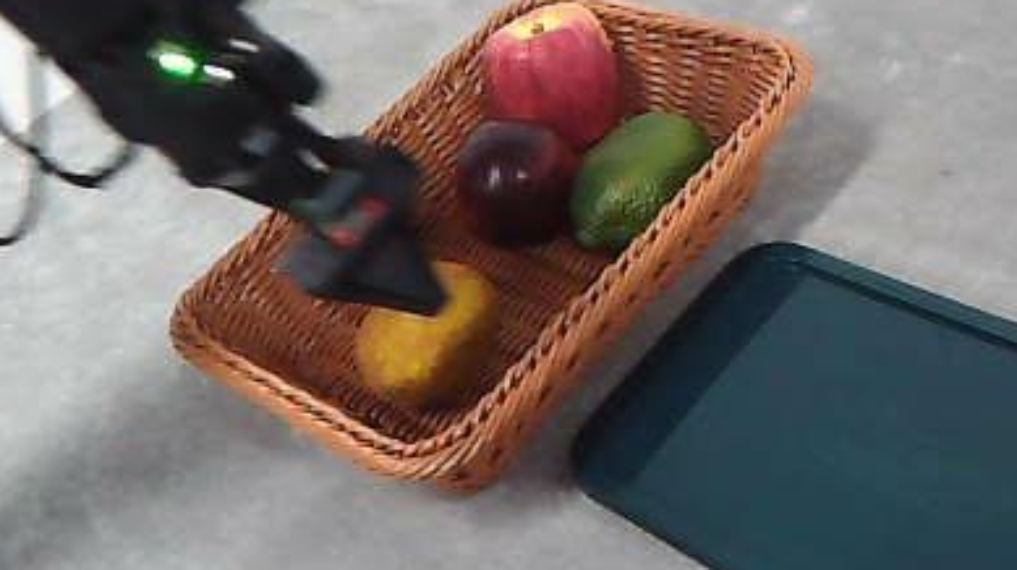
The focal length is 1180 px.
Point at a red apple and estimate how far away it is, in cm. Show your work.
Position in the image: (552, 71)
Edges: (484, 88), (621, 71)
Apparent size = √((621 - 484)² + (88 - 71)²) = 138 px
Actual size ≈ 7.1 cm
Distance = focal length · actual size / apparent size = 1180 · 7.1 / 138 = 60.7 cm
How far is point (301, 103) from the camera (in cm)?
44.3
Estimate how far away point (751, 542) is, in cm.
46.2
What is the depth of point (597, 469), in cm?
50.3
